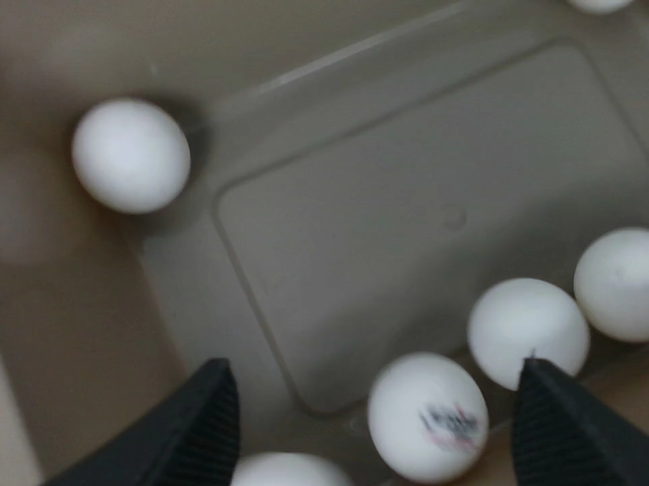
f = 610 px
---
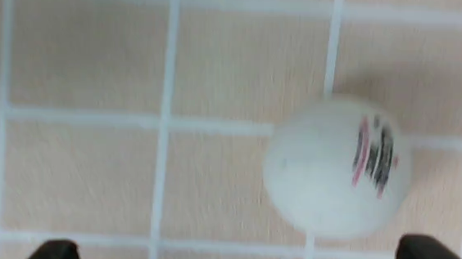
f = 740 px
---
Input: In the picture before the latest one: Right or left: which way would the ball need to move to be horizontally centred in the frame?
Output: left
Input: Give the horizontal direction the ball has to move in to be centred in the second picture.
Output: left
